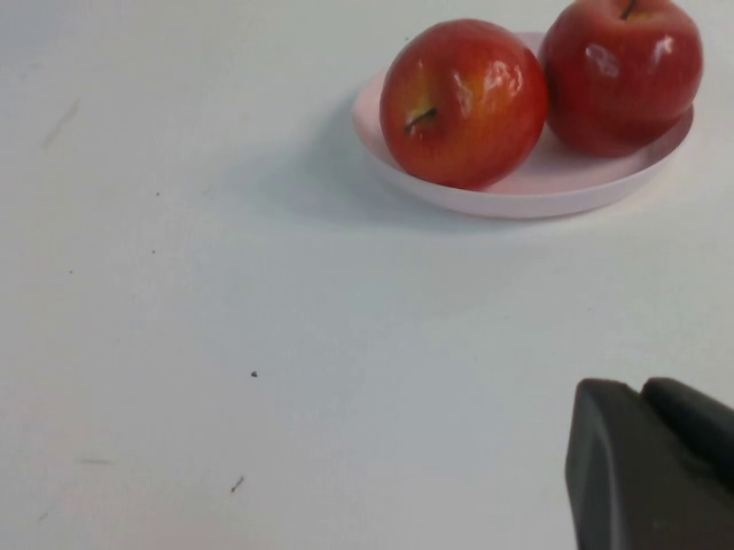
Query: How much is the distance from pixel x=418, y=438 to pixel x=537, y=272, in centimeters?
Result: Close to 10.5 centimeters.
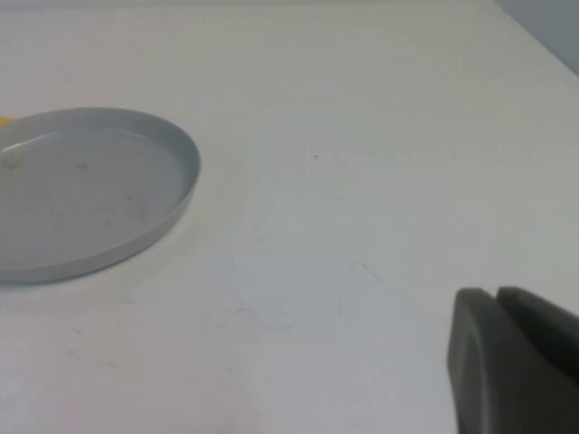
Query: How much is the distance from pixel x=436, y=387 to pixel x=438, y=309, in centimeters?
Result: Close to 5.4 centimeters.
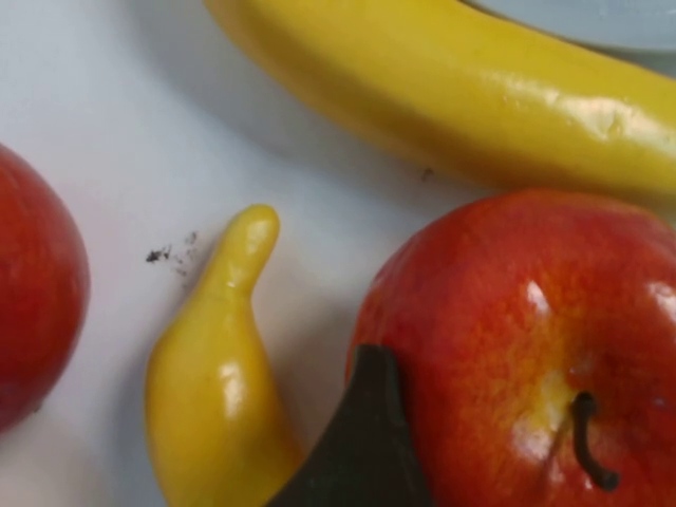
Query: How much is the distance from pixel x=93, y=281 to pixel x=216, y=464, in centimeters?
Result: Close to 7.3 centimeters.
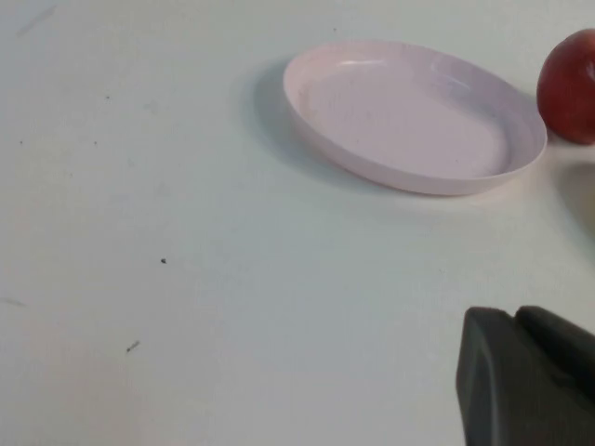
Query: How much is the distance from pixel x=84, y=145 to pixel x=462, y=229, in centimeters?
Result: Close to 22.7 centimeters.
